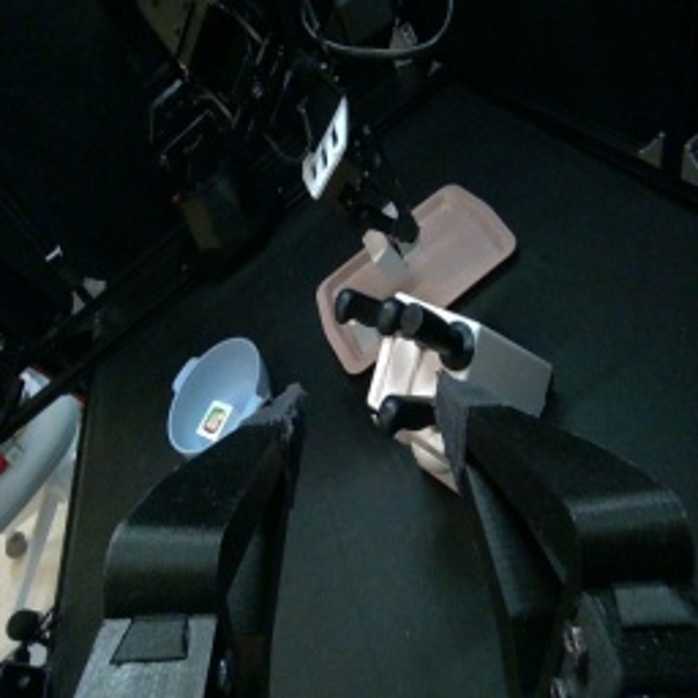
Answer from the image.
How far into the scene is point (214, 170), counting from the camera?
69.3 centimeters
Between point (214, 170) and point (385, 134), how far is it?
31.8 centimeters
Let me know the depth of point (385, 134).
80.0 centimeters
